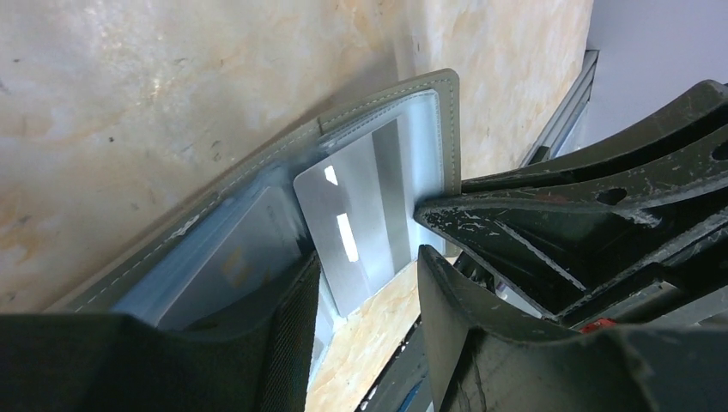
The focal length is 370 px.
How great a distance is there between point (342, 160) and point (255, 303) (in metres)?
0.066

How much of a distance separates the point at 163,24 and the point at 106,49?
0.014 metres

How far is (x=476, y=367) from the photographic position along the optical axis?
6.1 cm

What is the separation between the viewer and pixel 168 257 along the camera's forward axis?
10.4cm

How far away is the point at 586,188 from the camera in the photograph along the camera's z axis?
0.466 ft

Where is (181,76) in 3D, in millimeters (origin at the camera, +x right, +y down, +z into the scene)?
(-48, -33, 95)

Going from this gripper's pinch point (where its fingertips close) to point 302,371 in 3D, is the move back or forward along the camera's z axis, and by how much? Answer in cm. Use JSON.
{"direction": "back", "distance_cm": 4.7}

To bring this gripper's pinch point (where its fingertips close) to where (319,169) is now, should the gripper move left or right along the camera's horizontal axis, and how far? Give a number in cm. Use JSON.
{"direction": "left", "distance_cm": 1.8}

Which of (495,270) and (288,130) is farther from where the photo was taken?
(495,270)

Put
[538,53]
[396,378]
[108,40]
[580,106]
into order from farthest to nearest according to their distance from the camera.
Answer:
[580,106]
[538,53]
[396,378]
[108,40]

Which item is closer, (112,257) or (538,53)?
(112,257)

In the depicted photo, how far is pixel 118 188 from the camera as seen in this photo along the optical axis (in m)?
0.090

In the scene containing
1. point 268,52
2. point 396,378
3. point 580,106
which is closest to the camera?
point 268,52

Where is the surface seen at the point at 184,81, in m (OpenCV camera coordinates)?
(-0.048, -0.032, 0.096)

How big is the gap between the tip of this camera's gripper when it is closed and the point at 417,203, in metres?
0.042

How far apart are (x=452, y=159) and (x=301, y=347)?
4.07 inches

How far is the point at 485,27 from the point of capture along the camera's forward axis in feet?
0.734

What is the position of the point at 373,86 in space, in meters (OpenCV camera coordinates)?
(0.002, -0.050, 0.156)

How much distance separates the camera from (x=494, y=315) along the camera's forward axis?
8.0 centimetres

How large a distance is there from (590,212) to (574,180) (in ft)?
0.074

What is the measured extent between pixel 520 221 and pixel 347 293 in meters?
0.084

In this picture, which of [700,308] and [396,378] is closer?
[700,308]

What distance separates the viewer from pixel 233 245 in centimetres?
11.6

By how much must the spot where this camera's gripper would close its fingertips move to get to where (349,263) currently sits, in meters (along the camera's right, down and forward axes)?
(-0.009, 0.006, 0.015)

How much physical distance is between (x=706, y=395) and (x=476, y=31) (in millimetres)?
221

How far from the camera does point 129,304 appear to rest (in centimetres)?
9.5

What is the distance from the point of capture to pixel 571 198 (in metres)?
0.142
